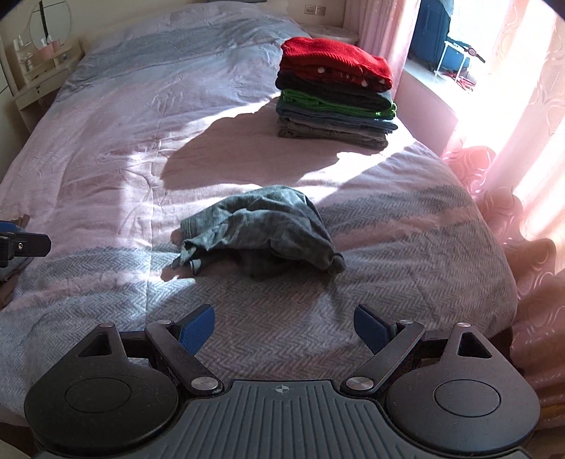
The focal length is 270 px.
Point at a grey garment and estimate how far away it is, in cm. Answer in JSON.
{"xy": [271, 227], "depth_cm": 36.7}
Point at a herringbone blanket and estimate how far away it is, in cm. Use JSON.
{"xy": [136, 149], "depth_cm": 60.7}
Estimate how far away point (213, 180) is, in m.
0.544
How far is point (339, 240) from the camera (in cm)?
46.1
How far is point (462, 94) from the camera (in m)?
1.158
